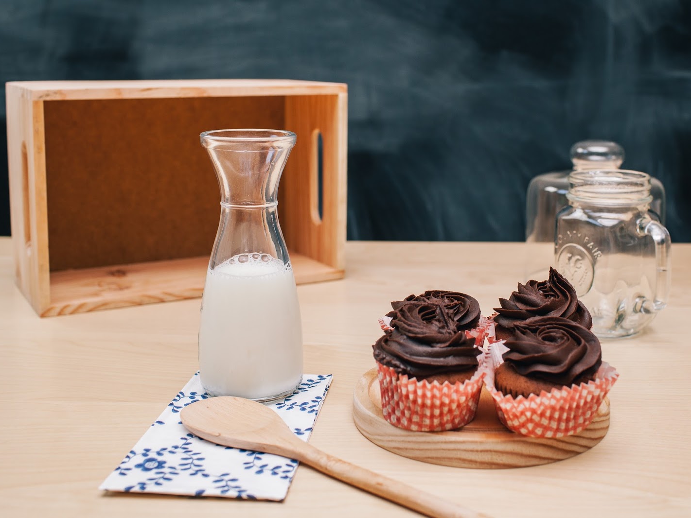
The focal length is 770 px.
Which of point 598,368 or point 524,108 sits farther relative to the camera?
point 524,108

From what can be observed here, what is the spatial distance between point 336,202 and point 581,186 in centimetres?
43

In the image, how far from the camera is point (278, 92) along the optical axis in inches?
46.4

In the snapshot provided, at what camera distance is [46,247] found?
43.0 inches

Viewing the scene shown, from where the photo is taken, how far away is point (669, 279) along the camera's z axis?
0.96 meters

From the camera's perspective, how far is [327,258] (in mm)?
1344

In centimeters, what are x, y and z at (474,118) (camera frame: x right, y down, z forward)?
(29, -31, 170)

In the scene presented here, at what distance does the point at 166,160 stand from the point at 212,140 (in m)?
0.74

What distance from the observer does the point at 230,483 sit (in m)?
0.60

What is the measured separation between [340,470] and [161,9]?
4.30 ft

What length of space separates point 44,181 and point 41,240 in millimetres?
84

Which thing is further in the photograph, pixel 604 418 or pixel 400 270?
pixel 400 270

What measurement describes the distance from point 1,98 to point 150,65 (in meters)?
0.33

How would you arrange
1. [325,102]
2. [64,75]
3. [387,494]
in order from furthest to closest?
1. [64,75]
2. [325,102]
3. [387,494]

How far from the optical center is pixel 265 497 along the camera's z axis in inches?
23.3

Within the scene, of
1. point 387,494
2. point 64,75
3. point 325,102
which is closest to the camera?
point 387,494

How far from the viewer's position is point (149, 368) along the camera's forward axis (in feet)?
2.92

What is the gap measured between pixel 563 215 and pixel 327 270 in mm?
428

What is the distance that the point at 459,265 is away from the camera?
1408 mm

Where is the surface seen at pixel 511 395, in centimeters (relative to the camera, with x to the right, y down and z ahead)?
(14, 11, 64)

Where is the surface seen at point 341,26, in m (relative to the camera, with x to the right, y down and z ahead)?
(-0.01, -0.50, 1.66)

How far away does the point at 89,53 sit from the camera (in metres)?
1.64
